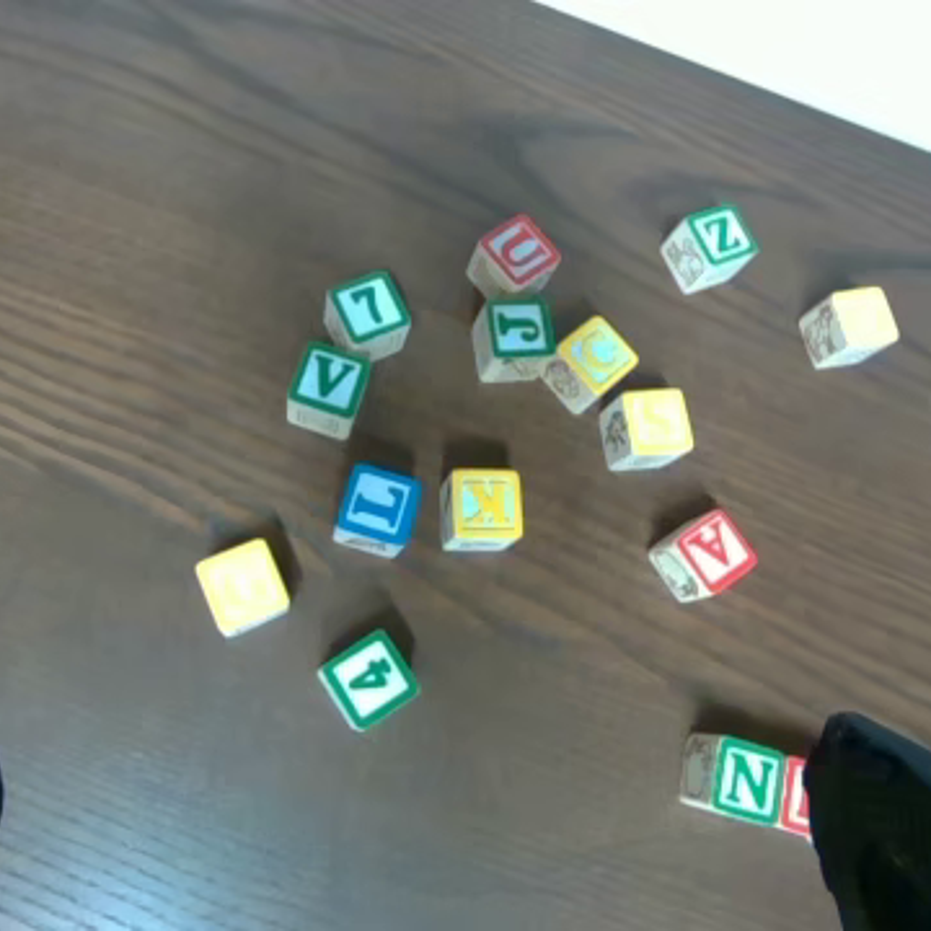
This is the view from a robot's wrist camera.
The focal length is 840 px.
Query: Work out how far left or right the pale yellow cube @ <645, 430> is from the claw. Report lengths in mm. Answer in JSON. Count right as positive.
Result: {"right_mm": 113}
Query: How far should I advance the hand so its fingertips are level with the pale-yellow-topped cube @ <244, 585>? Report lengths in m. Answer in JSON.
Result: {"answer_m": 0.213}
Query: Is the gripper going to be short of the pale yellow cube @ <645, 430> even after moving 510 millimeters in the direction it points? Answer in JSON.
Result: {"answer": false}
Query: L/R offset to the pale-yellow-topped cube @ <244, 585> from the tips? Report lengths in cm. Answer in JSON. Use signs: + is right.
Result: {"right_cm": -6.1}
